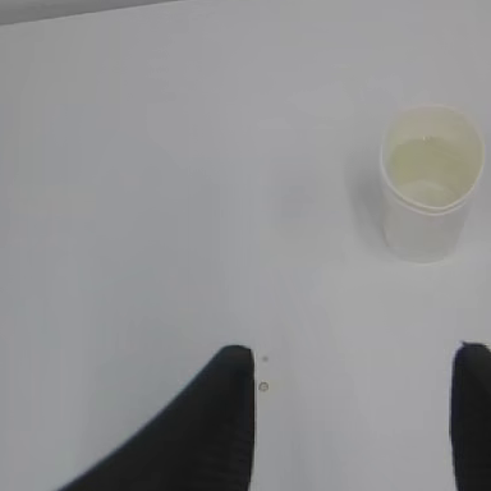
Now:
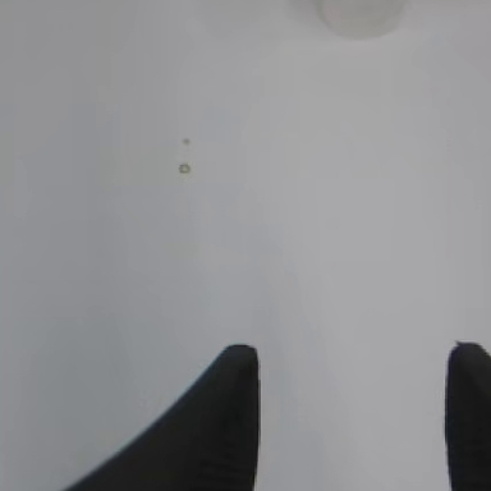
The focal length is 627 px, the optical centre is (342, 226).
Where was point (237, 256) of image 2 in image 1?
[310, 476]
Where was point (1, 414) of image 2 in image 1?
out of view
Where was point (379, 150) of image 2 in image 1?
[443, 367]
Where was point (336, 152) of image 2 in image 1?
[403, 369]
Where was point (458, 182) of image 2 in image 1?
out of view
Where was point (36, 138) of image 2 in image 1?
[134, 360]
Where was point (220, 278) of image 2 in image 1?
out of view
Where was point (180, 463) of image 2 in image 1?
on the gripper
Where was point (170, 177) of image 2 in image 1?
hidden
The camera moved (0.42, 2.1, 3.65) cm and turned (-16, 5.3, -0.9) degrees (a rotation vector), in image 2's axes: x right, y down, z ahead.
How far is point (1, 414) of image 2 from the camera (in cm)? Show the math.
Match in image 1: out of view, so can't triangulate
Depth ≈ 32.4 cm
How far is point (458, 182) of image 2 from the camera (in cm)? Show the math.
Match in image 1: out of view, so can't triangulate
Depth ≈ 37.2 cm
